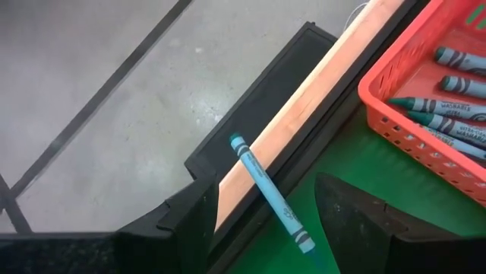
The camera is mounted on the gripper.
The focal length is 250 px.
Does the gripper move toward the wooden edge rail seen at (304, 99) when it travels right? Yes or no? Yes
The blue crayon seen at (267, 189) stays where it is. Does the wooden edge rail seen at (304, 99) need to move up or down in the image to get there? Down
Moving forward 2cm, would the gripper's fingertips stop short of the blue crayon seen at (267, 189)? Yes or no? Yes
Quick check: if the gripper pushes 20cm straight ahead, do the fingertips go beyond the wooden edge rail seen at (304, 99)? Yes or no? Yes
